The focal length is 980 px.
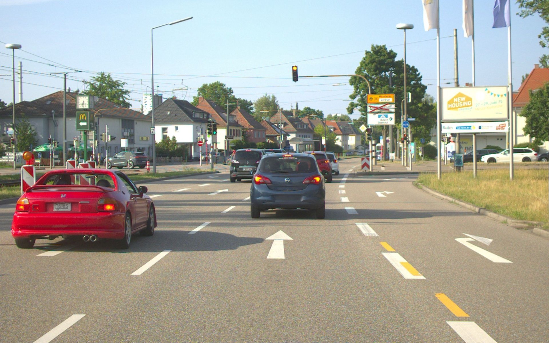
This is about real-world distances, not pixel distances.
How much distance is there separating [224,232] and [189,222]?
2452mm

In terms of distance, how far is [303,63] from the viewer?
2773 inches

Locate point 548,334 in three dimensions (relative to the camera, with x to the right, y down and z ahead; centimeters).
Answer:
(234, 140, 831)

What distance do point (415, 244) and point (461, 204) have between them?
12434 millimetres

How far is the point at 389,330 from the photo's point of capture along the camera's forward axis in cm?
836

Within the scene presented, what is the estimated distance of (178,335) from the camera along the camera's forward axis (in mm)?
8012

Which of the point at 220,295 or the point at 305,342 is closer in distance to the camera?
the point at 305,342

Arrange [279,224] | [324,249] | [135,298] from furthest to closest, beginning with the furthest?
[279,224] → [324,249] → [135,298]

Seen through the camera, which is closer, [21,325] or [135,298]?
[21,325]

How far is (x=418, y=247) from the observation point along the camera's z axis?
15.6 meters

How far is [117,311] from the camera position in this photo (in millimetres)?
9135

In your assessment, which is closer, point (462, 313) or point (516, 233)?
point (462, 313)

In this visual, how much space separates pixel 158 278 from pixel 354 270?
262cm

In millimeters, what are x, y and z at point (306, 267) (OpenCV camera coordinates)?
(446, 1282, 12778)

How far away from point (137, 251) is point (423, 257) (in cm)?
419

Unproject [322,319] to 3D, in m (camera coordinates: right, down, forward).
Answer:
(0.45, 1.36, 8.88)

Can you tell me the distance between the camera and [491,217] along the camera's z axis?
75.3ft

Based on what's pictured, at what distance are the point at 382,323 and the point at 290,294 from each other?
1.95 meters

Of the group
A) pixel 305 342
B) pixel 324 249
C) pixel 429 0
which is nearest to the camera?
pixel 305 342

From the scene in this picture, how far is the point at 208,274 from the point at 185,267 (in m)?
0.65

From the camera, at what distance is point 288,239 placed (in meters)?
16.7

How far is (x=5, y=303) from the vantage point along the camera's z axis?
9.55 meters

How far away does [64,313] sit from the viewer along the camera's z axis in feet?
29.3
